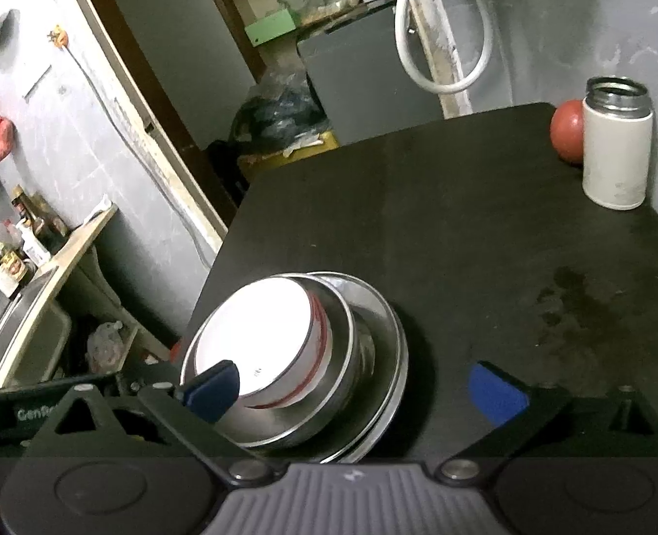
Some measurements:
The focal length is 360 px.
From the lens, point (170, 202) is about 93.4 cm away.
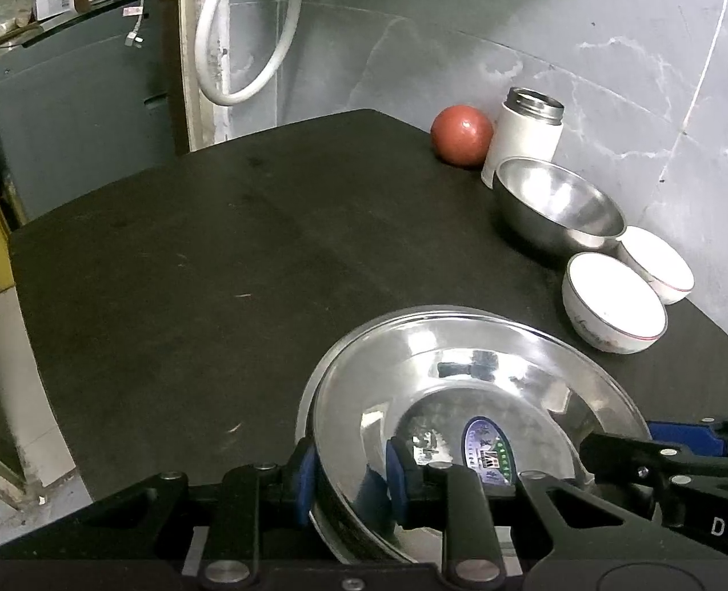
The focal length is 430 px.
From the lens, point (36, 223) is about 31.2 cm away.
